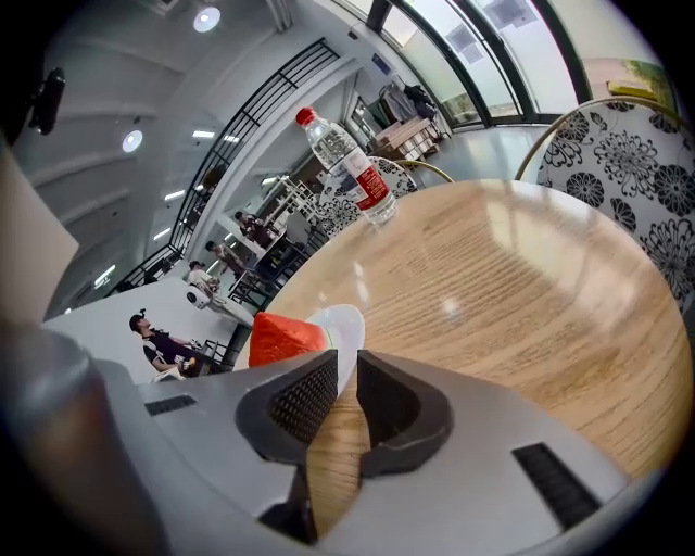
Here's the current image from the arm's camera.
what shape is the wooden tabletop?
it has a rounded shape.
Compare the depth of the surface at column 403, row 144 and the bottle at pixel column 349, row 164; which is closer to the camera?
the bottle at pixel column 349, row 164
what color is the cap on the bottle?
red
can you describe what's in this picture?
a gripper is at a wooden table with a clear bottle and a red wedge-shaped item by a white plate, with patterned chairs and a few people in the background.
